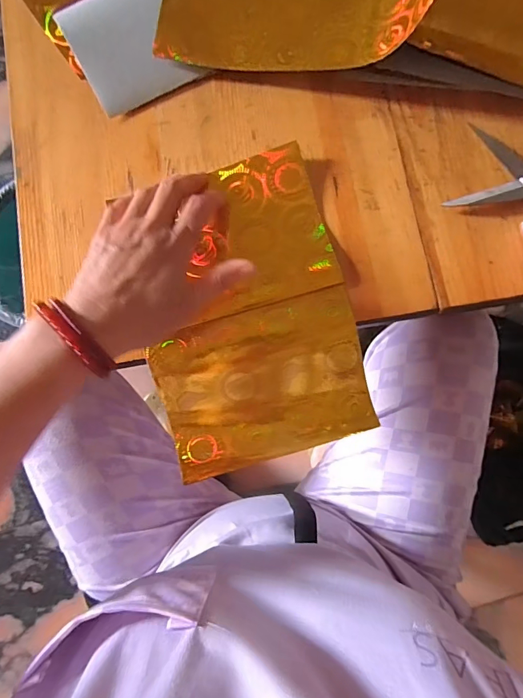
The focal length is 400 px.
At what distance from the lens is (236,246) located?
350mm

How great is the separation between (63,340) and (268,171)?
8.87 inches

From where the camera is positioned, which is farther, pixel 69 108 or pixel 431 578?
pixel 431 578

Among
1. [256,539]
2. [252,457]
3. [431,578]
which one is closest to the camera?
[252,457]

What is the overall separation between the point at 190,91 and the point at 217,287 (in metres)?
0.211

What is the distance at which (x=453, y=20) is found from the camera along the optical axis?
386mm

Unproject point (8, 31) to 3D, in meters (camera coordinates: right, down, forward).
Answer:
(-0.245, -0.308, 0.390)

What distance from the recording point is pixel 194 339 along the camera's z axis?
344mm

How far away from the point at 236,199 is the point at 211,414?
19.3 centimetres

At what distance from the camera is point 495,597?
0.804 m

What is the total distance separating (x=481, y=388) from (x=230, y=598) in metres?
0.335

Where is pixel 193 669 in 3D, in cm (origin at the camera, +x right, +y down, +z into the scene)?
(-3.5, 16.6, 20.8)

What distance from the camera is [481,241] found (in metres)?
0.354

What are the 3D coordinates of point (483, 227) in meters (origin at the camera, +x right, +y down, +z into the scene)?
(0.196, -0.107, 0.355)

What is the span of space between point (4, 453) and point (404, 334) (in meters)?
0.399

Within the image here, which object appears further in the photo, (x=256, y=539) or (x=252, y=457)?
(x=256, y=539)

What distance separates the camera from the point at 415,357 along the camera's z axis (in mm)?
451

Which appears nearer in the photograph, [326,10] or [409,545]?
[326,10]

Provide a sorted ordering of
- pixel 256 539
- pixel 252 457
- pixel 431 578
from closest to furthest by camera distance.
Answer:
pixel 252 457
pixel 256 539
pixel 431 578

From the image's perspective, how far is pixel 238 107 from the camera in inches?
14.84

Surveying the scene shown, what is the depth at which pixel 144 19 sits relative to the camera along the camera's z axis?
37.0 centimetres

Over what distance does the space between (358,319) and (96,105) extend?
1.023ft

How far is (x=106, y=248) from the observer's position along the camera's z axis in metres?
0.293
